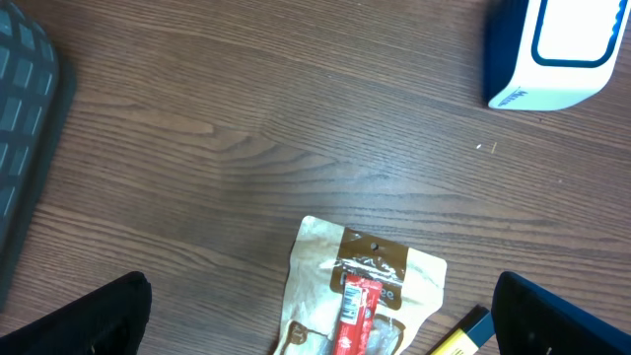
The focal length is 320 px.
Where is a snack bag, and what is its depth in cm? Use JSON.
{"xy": [365, 295], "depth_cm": 29.1}
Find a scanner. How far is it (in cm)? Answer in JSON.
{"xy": [557, 49], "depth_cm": 27.2}
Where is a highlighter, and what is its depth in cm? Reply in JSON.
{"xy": [463, 334], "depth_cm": 31.3}
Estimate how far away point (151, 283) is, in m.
0.32
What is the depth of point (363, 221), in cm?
32.9
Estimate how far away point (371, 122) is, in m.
0.33
